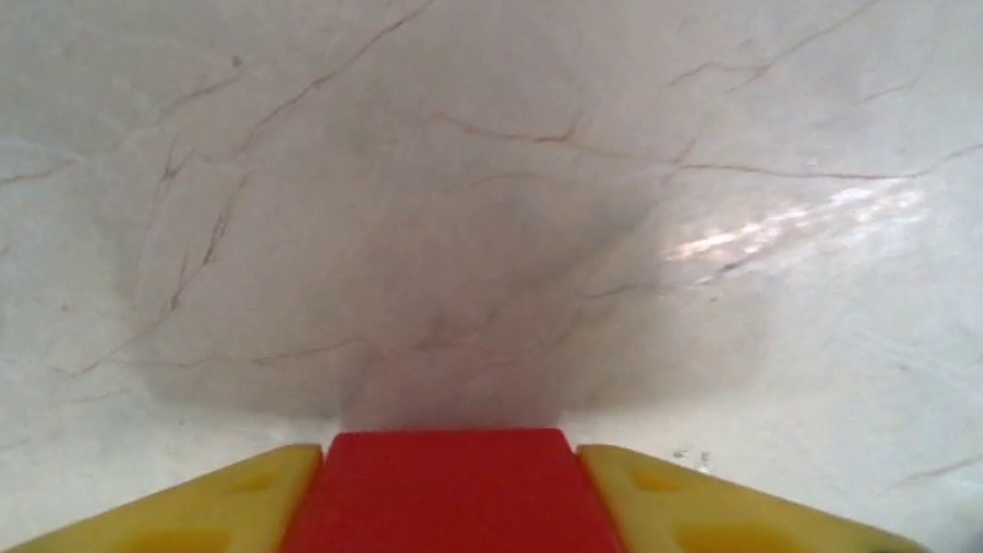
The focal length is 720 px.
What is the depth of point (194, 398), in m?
0.10
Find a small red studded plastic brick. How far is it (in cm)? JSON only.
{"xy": [451, 541], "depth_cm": 6.8}
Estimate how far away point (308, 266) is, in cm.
9.5
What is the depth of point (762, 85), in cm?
8.6
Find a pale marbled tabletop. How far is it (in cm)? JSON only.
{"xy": [454, 46], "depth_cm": 8.5}
